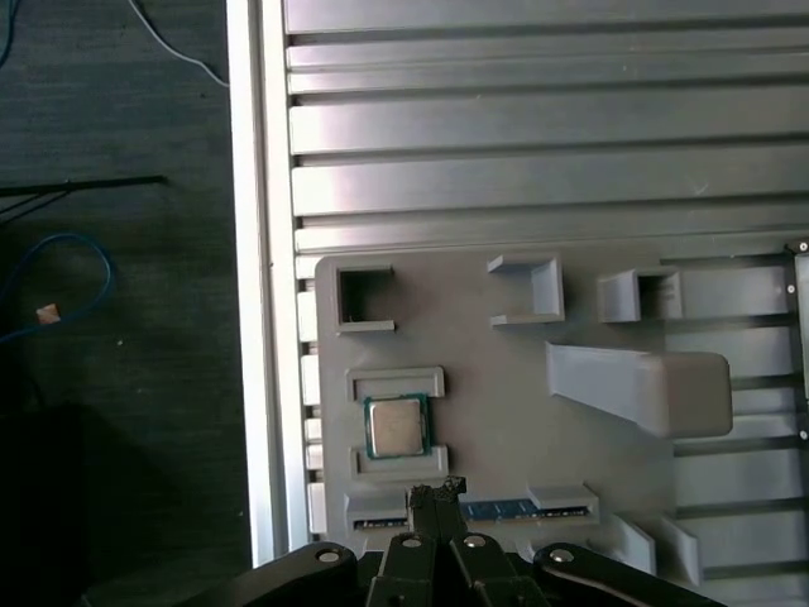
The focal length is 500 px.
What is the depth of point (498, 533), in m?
0.31
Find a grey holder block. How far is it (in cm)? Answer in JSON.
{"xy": [670, 392], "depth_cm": 17.3}
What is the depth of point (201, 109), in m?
1.18
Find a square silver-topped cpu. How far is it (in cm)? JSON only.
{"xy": [395, 420], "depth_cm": 29.5}
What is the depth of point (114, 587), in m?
1.12
